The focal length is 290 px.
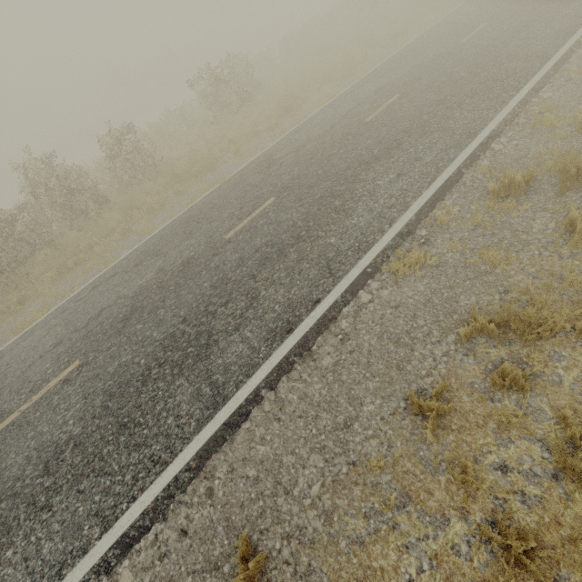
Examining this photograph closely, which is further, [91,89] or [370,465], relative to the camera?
[91,89]

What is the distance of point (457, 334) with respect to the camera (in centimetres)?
381

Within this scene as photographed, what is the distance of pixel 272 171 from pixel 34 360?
7.93 m

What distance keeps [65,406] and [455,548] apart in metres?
6.13

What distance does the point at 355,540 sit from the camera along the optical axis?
2826 millimetres

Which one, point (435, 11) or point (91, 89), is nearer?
point (435, 11)

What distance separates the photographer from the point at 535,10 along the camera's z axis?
33.5ft

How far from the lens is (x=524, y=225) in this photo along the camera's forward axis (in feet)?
15.1

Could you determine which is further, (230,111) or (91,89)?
(91,89)

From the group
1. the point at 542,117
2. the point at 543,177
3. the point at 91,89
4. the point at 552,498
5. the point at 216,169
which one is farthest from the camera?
the point at 91,89

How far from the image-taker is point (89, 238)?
11875mm

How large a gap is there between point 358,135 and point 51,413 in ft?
32.0

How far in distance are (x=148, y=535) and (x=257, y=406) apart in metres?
1.92

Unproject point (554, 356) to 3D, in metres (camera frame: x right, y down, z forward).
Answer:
(2.95, 0.73, 3.26)

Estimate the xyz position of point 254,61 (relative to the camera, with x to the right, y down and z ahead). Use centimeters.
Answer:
(-275, -1717, 2177)

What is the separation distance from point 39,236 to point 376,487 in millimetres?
14959

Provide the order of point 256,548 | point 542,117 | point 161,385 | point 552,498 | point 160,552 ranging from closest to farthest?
point 552,498
point 256,548
point 160,552
point 161,385
point 542,117

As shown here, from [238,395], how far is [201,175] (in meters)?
10.5

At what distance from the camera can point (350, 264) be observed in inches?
204

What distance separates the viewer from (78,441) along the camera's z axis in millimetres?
4613

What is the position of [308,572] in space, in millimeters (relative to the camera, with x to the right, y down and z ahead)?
(170, 2701, 2793)
